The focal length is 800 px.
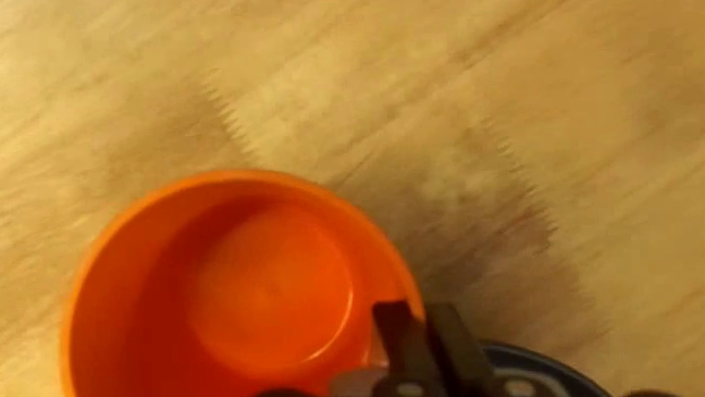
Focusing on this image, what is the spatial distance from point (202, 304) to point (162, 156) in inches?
3.23

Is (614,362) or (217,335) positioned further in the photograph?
(614,362)

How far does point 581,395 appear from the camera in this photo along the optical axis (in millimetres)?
260

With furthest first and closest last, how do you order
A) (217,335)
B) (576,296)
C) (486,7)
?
(576,296) > (486,7) > (217,335)

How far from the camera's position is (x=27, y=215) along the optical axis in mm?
283

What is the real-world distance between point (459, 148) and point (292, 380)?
0.395 ft

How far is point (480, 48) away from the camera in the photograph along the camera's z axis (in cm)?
30.7

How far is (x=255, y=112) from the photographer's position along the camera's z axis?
294 mm

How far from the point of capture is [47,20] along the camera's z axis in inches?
10.91

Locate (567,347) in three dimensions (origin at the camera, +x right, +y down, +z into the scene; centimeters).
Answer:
(8.6, 6.0, 32.8)

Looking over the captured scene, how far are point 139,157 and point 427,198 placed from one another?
0.109 metres

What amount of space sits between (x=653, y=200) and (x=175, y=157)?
0.185m

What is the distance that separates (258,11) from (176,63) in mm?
35

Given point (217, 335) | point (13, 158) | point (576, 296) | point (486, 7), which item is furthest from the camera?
point (576, 296)

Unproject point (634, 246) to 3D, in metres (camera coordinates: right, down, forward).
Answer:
(0.110, 0.020, 0.328)

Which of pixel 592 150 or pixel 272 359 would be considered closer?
pixel 272 359

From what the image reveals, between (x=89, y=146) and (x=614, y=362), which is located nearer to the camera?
(x=89, y=146)

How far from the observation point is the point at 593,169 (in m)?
0.321

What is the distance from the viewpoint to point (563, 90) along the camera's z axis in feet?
1.032

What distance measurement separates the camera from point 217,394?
8.63 inches

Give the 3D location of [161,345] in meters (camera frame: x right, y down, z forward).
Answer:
(-0.052, 0.040, 0.212)

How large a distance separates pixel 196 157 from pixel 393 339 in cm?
16.3

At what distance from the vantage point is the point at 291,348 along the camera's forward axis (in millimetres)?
233
